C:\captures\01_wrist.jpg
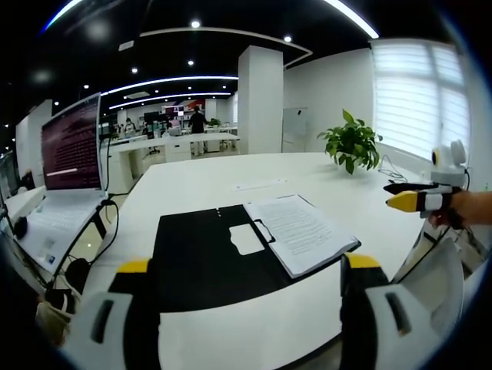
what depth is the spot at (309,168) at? 0.94 metres
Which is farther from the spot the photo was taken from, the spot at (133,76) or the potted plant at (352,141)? The spot at (133,76)
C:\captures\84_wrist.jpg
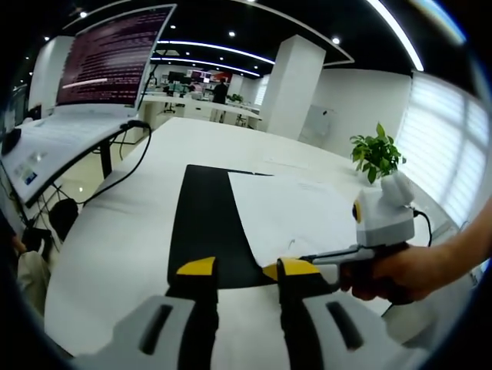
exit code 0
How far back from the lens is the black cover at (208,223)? 0.25 metres
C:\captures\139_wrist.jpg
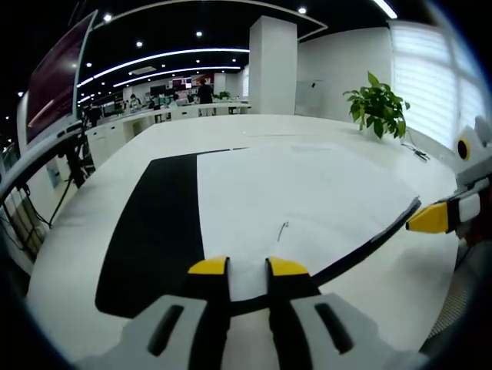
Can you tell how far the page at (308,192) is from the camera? 0.20 metres
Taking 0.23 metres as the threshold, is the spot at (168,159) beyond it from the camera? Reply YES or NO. YES
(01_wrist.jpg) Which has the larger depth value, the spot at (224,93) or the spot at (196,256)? The spot at (224,93)
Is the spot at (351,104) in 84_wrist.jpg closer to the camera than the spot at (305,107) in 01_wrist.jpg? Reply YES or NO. YES
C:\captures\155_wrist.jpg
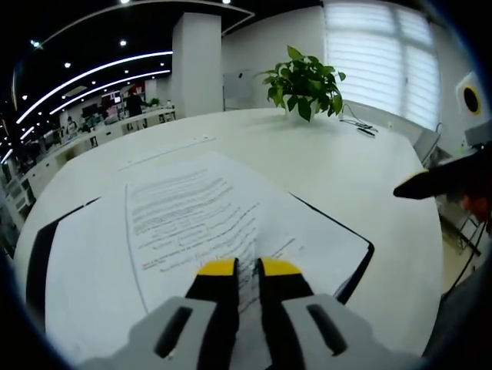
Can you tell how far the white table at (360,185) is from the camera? 0.23 metres
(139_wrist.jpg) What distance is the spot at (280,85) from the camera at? 2.46 metres
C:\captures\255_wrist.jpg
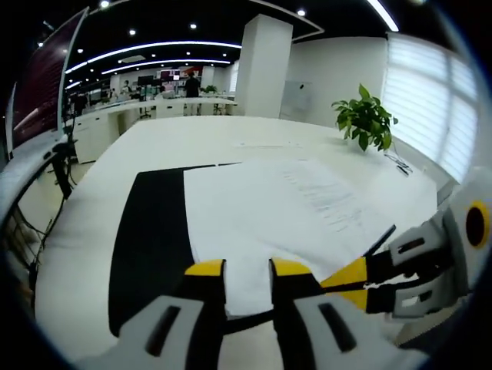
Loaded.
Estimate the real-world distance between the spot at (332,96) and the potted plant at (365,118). 2.34 metres
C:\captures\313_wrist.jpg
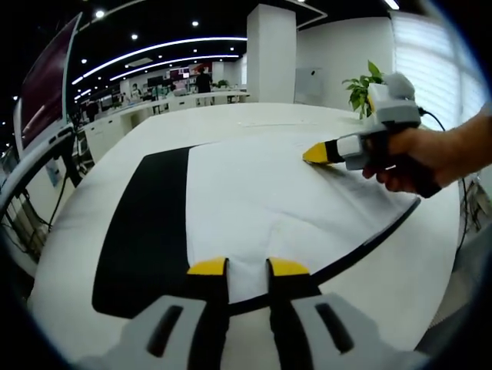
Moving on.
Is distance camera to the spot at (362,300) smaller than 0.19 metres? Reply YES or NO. YES
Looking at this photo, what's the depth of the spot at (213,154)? 0.28 metres
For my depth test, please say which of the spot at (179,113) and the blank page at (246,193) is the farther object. The spot at (179,113)
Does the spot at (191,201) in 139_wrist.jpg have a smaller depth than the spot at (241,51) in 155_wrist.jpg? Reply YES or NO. YES
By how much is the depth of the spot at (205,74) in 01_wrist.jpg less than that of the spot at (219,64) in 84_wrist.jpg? 1.26 metres
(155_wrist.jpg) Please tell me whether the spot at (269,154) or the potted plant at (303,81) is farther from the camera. The potted plant at (303,81)
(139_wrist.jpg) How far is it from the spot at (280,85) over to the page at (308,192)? 2.93 metres
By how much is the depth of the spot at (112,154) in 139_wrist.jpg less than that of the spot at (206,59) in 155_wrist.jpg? 0.32 metres
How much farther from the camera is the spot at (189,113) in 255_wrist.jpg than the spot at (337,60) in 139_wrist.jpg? 2.14 metres
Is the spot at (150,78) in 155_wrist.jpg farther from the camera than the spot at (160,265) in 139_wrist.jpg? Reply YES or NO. YES
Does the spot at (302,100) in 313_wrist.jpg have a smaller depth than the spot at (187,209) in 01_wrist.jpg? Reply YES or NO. NO
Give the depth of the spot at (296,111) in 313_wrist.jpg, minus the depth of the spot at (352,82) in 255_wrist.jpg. -1.14 metres
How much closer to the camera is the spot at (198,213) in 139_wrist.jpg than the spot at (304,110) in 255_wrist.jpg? 2.87 metres
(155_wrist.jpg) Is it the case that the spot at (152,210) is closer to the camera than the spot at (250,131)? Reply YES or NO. YES
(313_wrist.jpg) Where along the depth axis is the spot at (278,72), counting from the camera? 2.30 metres
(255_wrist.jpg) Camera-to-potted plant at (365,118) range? 0.62 metres
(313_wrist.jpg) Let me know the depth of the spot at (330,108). 1.07 metres
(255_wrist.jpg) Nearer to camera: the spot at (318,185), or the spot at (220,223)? The spot at (220,223)
